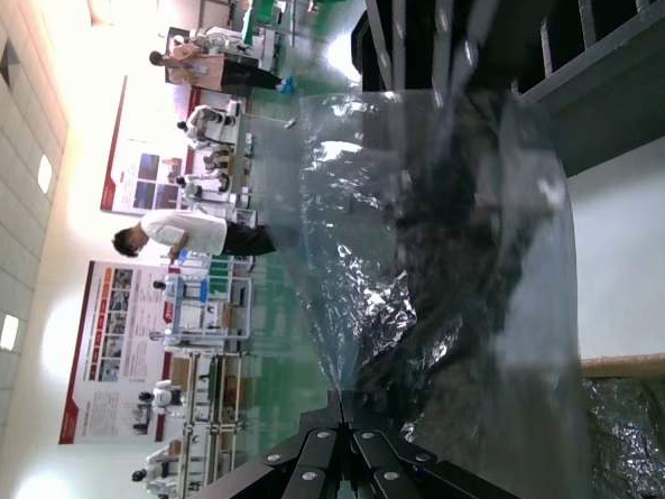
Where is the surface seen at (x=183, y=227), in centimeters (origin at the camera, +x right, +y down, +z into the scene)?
(-110.8, -16.7, 324.3)

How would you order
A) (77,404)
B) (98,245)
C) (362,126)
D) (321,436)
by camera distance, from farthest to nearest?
1. (98,245)
2. (77,404)
3. (362,126)
4. (321,436)

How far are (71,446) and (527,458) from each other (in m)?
7.04

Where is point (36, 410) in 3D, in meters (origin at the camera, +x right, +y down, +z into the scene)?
(-3.914, 2.135, 5.695)

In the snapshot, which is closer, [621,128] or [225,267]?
[621,128]

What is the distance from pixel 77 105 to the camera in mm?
6607

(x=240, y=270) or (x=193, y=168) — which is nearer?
(x=240, y=270)

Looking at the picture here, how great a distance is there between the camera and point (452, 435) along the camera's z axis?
159mm

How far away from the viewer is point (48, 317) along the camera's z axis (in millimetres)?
5969

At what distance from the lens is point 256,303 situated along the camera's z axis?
18.319 feet

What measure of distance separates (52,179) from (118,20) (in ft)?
9.46

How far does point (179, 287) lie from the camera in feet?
18.23

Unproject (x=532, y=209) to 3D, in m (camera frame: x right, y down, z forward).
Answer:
(0.084, -0.017, 0.185)

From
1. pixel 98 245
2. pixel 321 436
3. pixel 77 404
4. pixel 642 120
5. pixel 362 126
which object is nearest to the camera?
pixel 321 436

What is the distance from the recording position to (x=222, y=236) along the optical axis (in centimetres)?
335.0

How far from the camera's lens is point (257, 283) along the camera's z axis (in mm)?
5634

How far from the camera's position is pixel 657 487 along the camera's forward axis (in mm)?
340

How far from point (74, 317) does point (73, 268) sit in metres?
0.72

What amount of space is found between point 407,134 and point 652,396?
32.4cm

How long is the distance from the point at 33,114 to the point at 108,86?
1.56 meters

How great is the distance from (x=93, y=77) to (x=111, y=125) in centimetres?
81.2

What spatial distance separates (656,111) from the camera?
359mm

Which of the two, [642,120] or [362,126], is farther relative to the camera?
[642,120]
